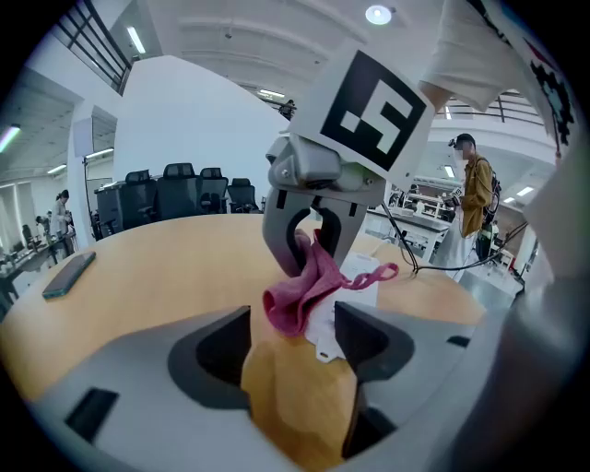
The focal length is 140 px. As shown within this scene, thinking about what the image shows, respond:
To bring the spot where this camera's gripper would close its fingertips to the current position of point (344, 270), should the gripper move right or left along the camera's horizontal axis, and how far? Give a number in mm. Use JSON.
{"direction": "right", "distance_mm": 87}

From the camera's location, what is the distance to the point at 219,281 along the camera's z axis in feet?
0.62

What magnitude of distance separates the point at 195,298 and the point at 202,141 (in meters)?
2.92

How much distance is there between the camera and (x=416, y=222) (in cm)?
92.2

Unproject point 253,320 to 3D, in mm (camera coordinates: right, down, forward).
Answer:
(-43, 90, 134)

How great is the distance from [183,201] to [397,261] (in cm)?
190.8

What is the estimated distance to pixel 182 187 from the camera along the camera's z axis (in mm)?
1282

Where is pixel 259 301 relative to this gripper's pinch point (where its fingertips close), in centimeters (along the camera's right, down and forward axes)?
(-5.2, 2.9, 5.3)

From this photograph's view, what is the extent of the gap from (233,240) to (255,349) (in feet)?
0.95

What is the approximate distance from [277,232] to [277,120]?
3340 mm

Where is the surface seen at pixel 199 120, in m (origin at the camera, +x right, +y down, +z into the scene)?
(-1.686, -2.071, 1.756)

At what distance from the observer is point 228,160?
2253mm

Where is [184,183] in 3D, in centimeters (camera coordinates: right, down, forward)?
(-124.3, -59.7, 128.9)

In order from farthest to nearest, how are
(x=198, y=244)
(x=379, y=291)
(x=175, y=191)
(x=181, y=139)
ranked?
1. (x=181, y=139)
2. (x=175, y=191)
3. (x=198, y=244)
4. (x=379, y=291)

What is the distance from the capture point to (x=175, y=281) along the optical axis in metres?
0.17

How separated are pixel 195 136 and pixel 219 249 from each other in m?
2.84

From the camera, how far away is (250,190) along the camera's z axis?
8.275 ft

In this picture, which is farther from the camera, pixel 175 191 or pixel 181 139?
pixel 181 139

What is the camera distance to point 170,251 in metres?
0.25

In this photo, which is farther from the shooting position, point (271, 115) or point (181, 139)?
point (271, 115)

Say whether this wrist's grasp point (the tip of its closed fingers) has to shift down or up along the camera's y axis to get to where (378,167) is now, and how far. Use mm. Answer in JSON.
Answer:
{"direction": "up", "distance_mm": 116}

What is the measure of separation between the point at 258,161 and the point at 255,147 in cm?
28.0

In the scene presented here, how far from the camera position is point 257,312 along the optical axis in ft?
0.47

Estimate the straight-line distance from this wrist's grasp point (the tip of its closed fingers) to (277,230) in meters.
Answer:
0.07

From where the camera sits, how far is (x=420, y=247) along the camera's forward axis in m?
2.67

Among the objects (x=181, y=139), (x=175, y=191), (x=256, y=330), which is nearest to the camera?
(x=256, y=330)

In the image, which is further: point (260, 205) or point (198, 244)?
point (260, 205)
